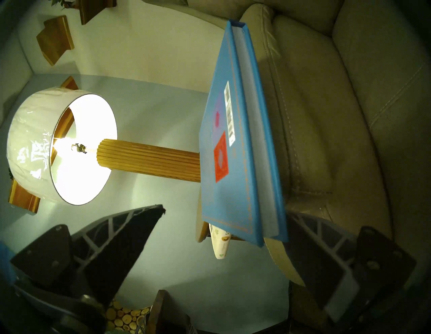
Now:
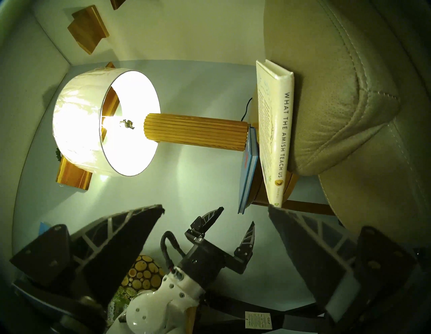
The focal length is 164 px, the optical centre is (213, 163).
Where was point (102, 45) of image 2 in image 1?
[66, 56]
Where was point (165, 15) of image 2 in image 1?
[133, 36]
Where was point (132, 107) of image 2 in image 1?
[87, 129]
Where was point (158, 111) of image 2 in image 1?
[114, 136]
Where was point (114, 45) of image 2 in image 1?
[78, 57]
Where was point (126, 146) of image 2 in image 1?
[77, 169]
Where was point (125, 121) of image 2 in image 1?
[78, 145]
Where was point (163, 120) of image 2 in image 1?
[118, 148]
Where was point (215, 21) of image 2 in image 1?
[181, 50]
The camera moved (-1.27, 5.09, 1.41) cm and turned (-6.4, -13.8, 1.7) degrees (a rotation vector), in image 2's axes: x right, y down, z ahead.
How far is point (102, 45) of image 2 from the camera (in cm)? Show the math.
Same point in image 1: (66, 56)
Lens distortion: too large to triangulate
Estimated depth ≈ 118.0 cm
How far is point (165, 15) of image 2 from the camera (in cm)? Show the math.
Same point in image 1: (133, 36)
Lens distortion: too large to triangulate
Estimated depth ≈ 92.7 cm
